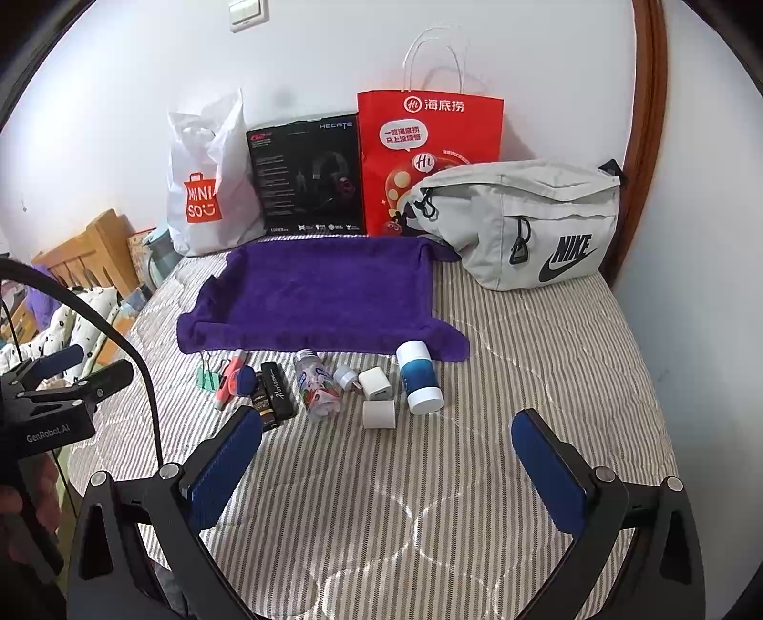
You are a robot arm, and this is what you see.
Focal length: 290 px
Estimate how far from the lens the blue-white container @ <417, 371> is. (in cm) 29.7 cm.
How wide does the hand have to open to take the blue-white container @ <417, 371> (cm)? 3.4 cm.
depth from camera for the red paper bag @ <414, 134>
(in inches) 15.0 in.
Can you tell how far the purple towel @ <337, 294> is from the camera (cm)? 42.8 cm.
